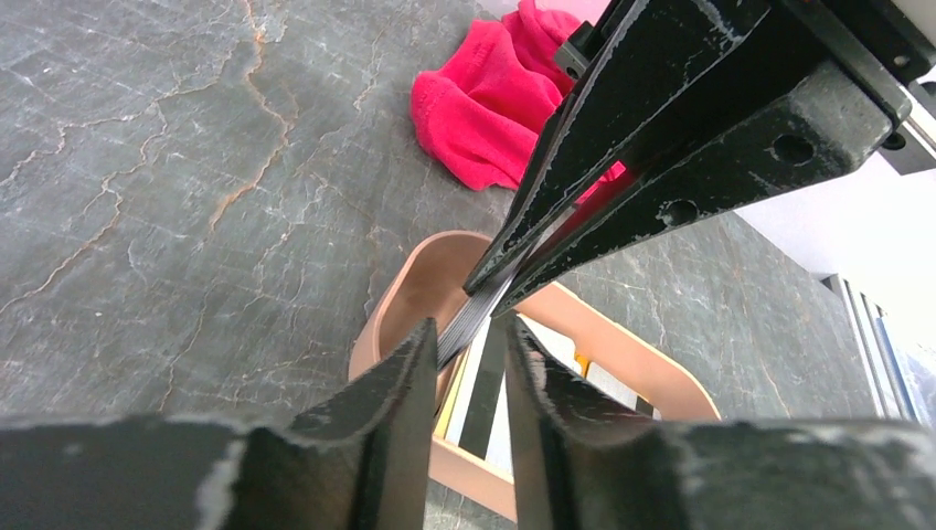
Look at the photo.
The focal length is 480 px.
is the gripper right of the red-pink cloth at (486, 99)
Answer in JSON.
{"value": false}
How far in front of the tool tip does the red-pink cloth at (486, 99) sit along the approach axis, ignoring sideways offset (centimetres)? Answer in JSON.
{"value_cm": 21.1}
